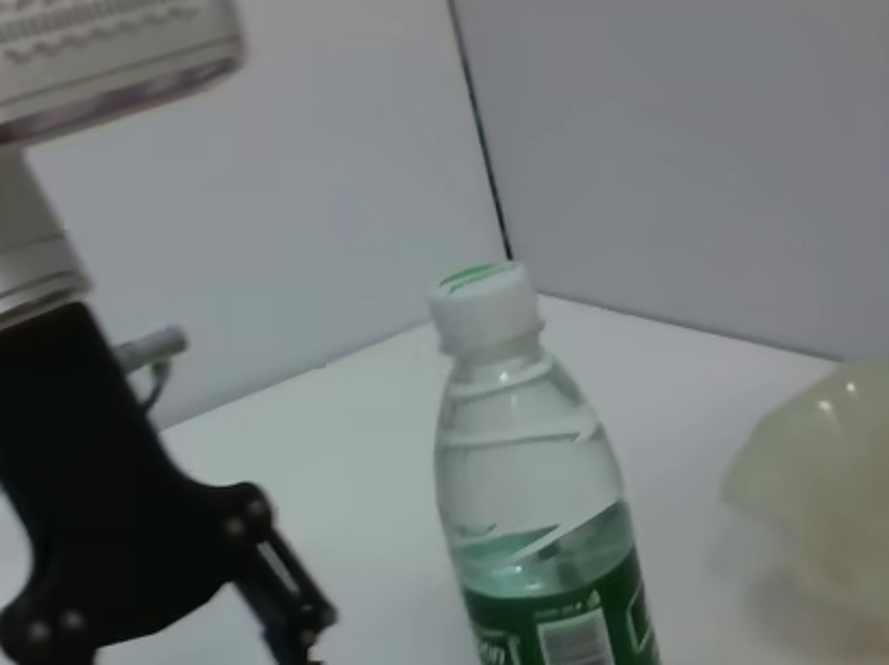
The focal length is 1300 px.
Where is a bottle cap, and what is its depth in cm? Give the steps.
Pixel: (482, 305)
Opposite edges: (435, 318), (535, 293)
Size in the image = √((535 − 435)² + (318 − 293)²) = 103 px
Physical size ≈ 3.1 cm
Distance = focal length × physical size / size in the image = 1300 × 3.1 / 103 = 39.1 cm
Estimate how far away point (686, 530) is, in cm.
58.7
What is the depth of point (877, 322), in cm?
67.2
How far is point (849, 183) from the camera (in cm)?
65.0
